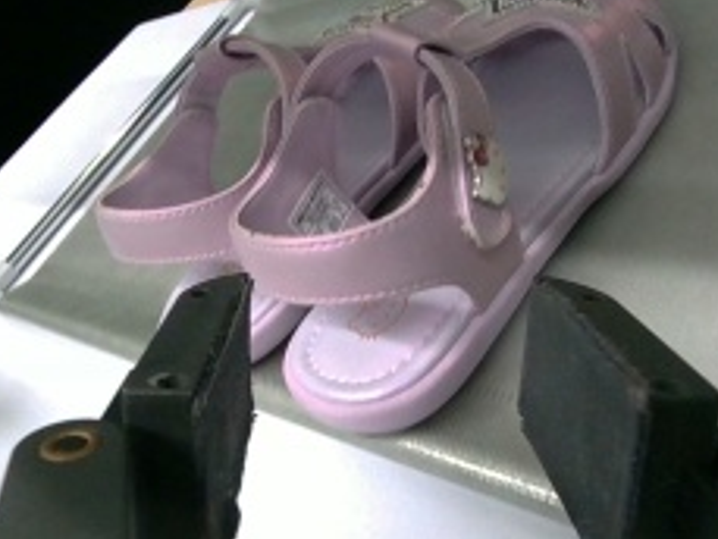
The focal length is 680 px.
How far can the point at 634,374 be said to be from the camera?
74mm

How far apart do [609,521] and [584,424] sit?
1.1 centimetres

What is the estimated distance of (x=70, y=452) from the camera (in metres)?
0.07

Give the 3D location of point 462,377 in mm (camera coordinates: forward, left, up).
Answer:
(167, -25, -26)

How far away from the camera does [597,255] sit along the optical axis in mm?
184

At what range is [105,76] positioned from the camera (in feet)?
1.70

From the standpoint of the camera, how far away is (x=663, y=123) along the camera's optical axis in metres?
0.20

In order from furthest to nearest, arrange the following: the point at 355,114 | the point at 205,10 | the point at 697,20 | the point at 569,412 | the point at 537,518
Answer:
the point at 205,10
the point at 355,114
the point at 697,20
the point at 537,518
the point at 569,412

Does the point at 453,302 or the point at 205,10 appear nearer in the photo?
the point at 453,302

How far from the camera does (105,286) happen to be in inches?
11.85

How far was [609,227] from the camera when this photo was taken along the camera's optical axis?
0.19 meters

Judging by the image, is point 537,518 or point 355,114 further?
point 355,114

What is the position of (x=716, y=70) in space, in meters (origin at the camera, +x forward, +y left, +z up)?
(0.205, -0.104, 0.058)

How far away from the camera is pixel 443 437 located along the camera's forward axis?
0.17m

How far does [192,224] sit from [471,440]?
0.302 feet

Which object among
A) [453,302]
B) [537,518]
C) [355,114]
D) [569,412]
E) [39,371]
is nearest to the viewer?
[569,412]

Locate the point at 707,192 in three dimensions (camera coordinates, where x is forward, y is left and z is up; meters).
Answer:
(0.180, -0.089, 0.020)

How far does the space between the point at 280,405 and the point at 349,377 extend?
4.0 centimetres

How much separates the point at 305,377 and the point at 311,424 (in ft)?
0.08

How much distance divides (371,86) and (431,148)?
11.8cm

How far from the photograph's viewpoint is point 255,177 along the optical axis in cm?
18.8

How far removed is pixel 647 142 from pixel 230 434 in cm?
16.3
